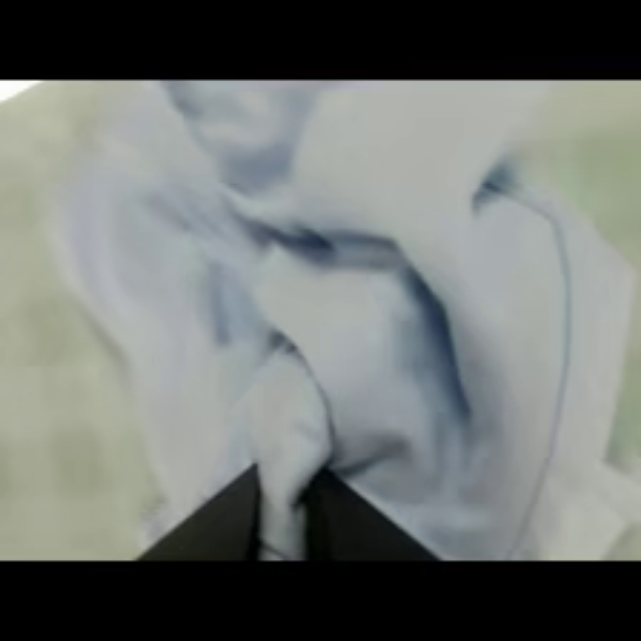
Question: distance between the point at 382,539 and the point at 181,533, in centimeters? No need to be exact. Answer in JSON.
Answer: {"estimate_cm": 4}

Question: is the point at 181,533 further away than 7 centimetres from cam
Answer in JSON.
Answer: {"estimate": true}

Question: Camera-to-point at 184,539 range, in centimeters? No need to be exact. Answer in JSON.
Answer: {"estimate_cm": 14}

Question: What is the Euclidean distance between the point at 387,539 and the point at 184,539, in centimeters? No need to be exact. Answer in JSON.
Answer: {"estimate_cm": 4}

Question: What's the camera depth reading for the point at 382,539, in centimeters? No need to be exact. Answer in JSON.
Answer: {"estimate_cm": 14}

